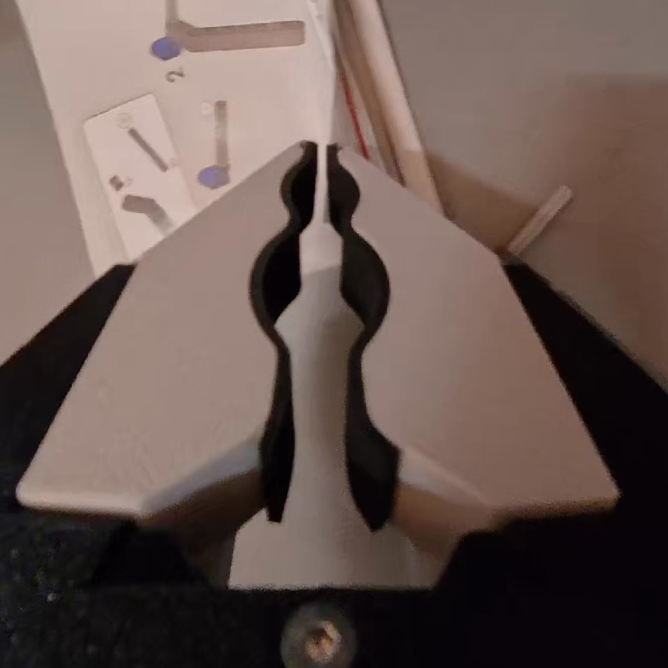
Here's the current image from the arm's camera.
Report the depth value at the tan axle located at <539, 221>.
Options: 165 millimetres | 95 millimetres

165 millimetres

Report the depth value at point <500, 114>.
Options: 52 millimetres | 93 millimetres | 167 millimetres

167 millimetres

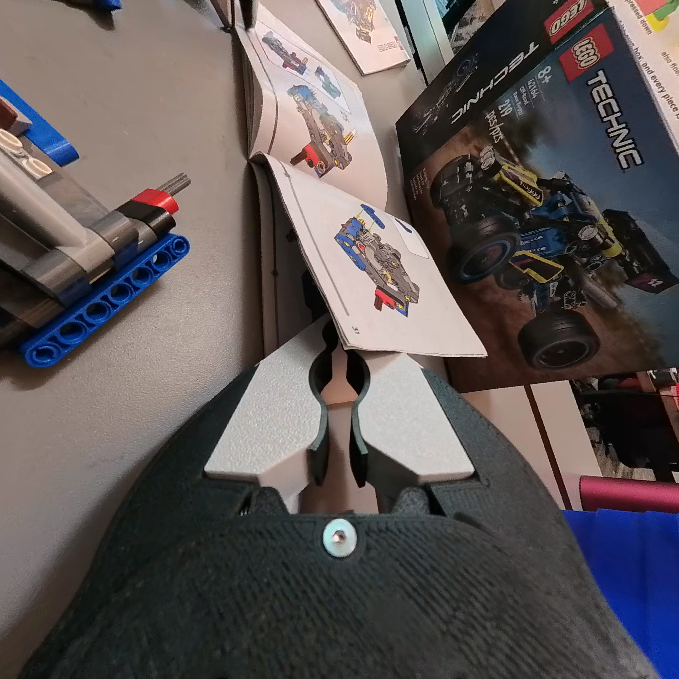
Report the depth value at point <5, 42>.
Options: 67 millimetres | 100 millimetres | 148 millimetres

100 millimetres

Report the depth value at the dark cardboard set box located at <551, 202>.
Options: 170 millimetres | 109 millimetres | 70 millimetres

170 millimetres

